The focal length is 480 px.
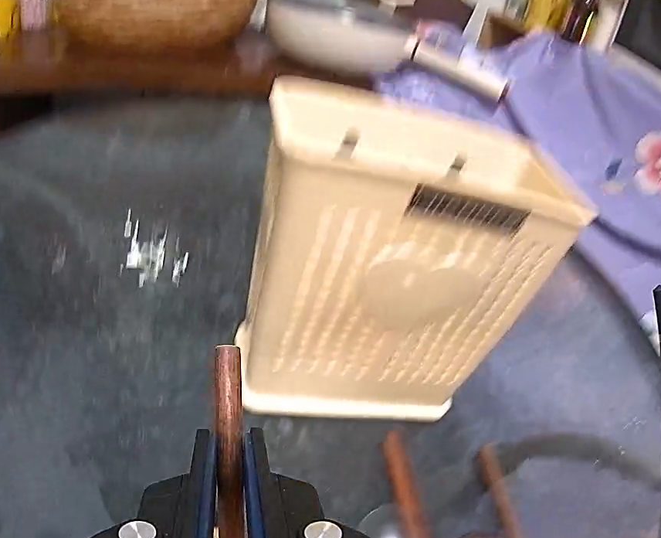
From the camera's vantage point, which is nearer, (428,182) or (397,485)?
(428,182)

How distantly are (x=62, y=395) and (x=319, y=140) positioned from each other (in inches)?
7.54

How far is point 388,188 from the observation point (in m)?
0.169

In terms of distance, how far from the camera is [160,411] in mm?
234

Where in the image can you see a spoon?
(384,529)

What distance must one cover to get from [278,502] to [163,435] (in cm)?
16.4

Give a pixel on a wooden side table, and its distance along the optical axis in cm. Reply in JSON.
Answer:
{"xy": [110, 61], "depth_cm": 66.5}

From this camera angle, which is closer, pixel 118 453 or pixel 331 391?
pixel 118 453

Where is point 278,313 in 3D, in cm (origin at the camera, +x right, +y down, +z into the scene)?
(-2.3, 2.0, 20.9)

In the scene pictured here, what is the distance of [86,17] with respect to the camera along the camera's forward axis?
2.051 feet

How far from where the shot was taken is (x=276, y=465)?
230 millimetres

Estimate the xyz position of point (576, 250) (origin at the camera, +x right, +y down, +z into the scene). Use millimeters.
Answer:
(316, -30, 546)

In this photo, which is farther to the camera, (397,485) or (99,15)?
(99,15)

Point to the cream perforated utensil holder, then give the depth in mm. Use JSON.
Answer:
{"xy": [395, 277], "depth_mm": 200}

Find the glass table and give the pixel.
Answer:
(0,358)

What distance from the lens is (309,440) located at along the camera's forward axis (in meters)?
0.249

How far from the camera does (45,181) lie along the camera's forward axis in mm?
369

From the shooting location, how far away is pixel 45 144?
16.51 inches

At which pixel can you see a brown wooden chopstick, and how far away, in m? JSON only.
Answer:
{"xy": [228, 396], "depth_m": 0.116}

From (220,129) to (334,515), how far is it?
440mm

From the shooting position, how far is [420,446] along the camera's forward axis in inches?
10.45

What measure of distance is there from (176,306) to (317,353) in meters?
0.117
